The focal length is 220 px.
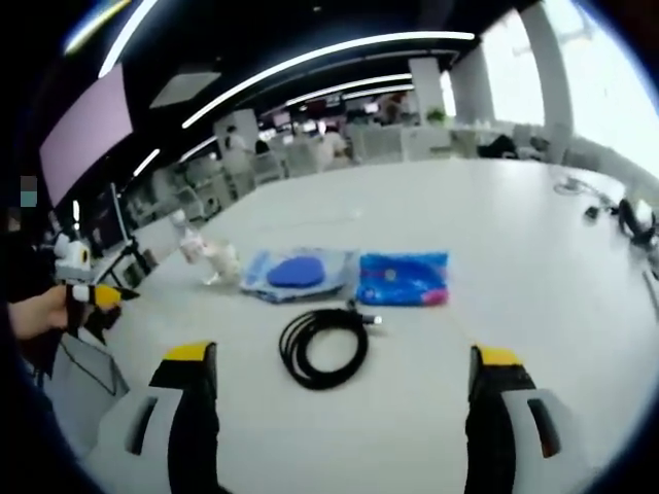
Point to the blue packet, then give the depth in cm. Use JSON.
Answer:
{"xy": [403, 278], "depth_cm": 30.1}

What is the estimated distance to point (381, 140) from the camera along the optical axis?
2.00 meters

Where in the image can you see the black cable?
[323,345]

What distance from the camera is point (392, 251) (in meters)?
0.38

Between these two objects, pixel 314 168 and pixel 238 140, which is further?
pixel 238 140

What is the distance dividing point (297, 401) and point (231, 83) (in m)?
4.98

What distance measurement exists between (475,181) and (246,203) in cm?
98.1

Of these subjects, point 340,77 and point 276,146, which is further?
point 340,77

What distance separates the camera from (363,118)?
4.67 m

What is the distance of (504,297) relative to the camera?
0.760ft

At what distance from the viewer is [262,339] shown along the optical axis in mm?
278

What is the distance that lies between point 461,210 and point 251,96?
559.0 cm

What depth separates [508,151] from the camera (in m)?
1.60

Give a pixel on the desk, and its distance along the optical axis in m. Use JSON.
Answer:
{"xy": [515, 268], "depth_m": 0.265}

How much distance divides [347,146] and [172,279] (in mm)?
2858

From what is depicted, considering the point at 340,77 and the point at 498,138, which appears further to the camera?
the point at 340,77

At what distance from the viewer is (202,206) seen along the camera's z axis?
2882mm

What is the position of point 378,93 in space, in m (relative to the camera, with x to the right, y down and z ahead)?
(0.953, -3.900, 4.303)

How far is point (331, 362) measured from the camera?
0.23 meters

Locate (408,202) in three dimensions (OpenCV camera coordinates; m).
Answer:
(0.182, -0.130, 0.551)
